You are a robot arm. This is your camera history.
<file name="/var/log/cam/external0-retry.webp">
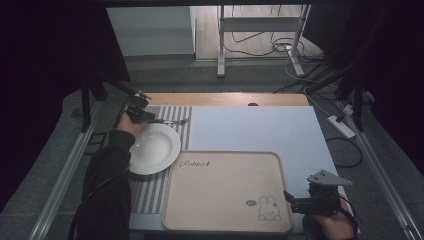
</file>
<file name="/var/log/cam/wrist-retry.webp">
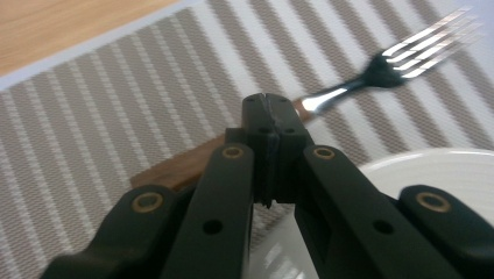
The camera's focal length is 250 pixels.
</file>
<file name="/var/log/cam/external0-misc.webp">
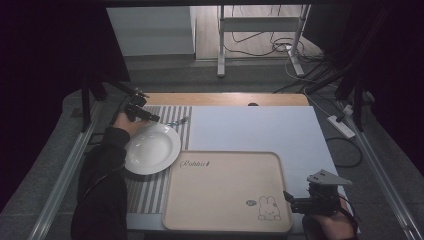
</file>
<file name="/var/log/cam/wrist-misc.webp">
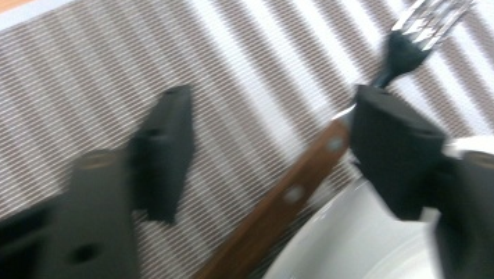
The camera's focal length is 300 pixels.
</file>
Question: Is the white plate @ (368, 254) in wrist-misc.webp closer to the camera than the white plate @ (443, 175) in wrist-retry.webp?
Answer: nope

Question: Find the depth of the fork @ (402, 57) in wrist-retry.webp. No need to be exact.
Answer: 153 millimetres

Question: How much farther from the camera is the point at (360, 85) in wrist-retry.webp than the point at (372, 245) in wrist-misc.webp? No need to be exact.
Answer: 23 millimetres

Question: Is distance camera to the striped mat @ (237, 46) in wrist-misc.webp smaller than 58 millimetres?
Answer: nope

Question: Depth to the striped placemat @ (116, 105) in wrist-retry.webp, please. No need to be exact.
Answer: 143 millimetres

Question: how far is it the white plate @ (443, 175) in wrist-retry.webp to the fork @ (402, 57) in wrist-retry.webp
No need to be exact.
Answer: 83 millimetres

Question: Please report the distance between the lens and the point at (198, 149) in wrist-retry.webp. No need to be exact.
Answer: 138 millimetres

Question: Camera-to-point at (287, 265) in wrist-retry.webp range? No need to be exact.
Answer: 114 millimetres

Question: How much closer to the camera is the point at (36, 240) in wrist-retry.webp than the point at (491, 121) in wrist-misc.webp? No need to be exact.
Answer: 24 millimetres

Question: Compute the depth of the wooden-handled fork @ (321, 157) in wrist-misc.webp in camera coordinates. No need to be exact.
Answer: 134 millimetres

